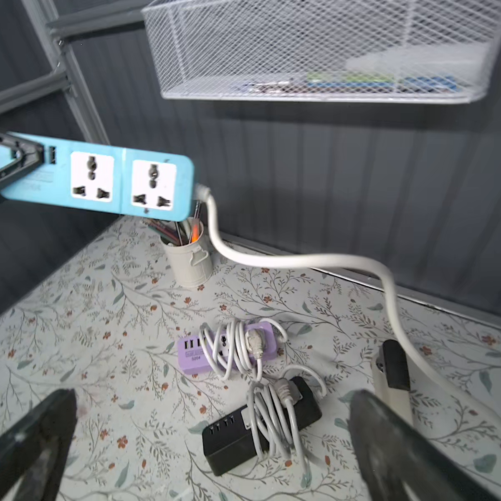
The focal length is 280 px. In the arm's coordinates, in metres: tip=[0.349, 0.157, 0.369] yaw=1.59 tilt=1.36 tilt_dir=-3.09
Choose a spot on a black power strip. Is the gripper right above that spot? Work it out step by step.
Black power strip: pixel (228, 444)
Going straight down, the gripper lands: below the image
Gap right in the image: about -0.034 m
Gap up in the image: about 0.088 m
Image right, in the arm's axes = (cos(yaw), sin(yaw)) = (cos(1.59), sin(1.59)) = (-0.019, 1.000)
Image up, in the arm's axes = (-sin(yaw), cos(yaw)) = (-1.000, -0.019)
Move = gap right * image right + gap up * image up = -0.034 * (-0.019, 1.000) + 0.088 * (-1.000, -0.019) = (-0.087, -0.036) m
Goal = tip + move = (0.349, 0.157) + (-0.087, -0.036) = (0.262, 0.121) m
Distance to move = sqrt((-0.087)^2 + (-0.036)^2) = 0.094 m
Lined up (within 0.02 m)? 0.094 >= 0.02, so no
